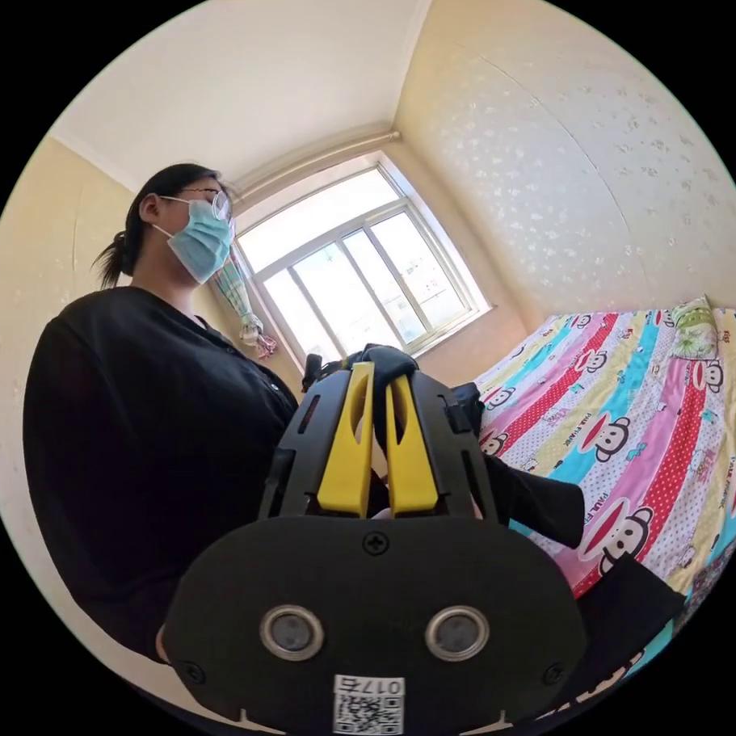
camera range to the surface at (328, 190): 2.0 m
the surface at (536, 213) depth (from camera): 1.0 m
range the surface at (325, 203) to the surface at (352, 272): 0.9 m
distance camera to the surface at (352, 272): 2.0 m
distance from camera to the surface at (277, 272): 2.0 m
